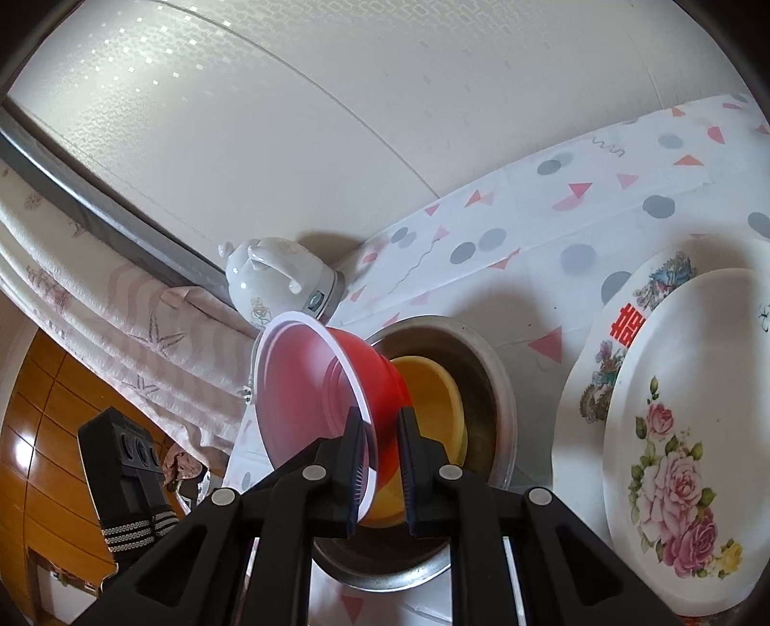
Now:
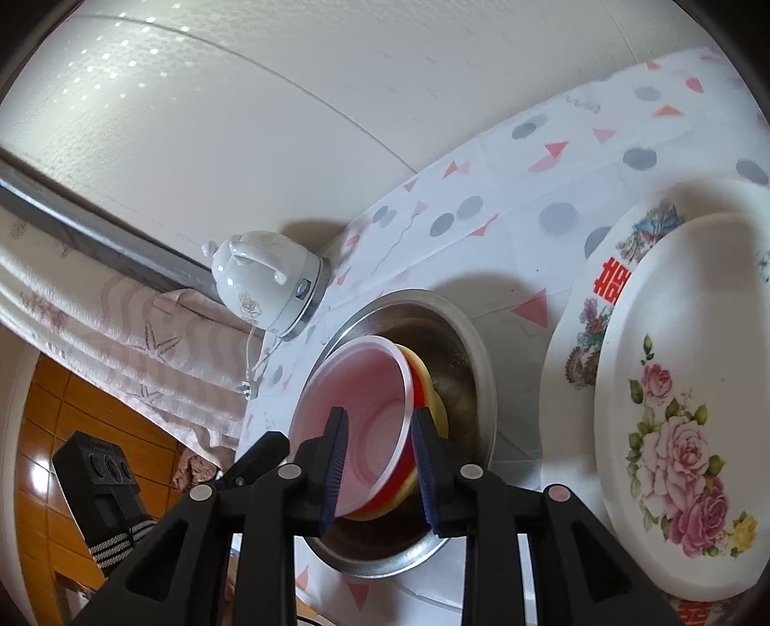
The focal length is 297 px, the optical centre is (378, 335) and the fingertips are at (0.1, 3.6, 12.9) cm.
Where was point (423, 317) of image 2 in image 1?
[447, 343]
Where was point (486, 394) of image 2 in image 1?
[507, 422]
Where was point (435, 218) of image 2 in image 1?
[456, 245]
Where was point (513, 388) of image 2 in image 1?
[527, 417]
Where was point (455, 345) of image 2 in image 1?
[476, 373]
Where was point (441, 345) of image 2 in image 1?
[462, 371]
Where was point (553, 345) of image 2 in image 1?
[570, 381]
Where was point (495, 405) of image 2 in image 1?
[515, 433]
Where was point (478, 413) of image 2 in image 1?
[497, 440]
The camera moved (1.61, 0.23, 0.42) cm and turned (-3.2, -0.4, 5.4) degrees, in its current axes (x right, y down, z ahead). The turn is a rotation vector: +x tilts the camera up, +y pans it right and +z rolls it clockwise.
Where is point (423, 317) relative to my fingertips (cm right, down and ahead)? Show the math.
In image 1: (447, 343)
Lens distortion: small
Corrected for the turn = (447, 343) rotated by (3.2, 0.4, -5.4) degrees = (449, 320)
Disparity in x = 449 - 423 = 26 px
Pixels from centre = 449 - 378 = 71 px
Depth = (focal length × move right - pixels from centre × move ahead) / disparity = (297 × 1.61 - 71 × 0.42) / 26 = (478.17 - 29.82) / 26 = 448.35 / 26 = 17.2 cm
Right of the camera = (x - centre x) × depth / focal length = (423 - 378) × 17.2 / 297 = 2.6 cm
Down from the camera = (y - centre y) × depth / focal length = (317 - 335) × 17.2 / 297 = -1.0 cm
Offset = (right, down, depth) - fingertips = (2.6, -1.0, 17.2) - (0.1, 3.6, 12.9) = (2.5, -4.6, 4.3) cm
Would closing now pinch that exact spot? no
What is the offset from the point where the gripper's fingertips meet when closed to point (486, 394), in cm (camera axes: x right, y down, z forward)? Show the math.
In image 1: (507, 422)
Lens distortion: too large to triangulate
Depth by eye ≈ 11.4 cm
Right of the camera ≈ 4.4 cm
Down from the camera ≈ 2.4 cm
Offset = (right, down, depth) - fingertips = (4.4, 2.4, 11.4) - (0.1, 3.6, 12.9) = (4.3, -1.2, -1.5) cm
Would closing now pinch that exact spot? maybe
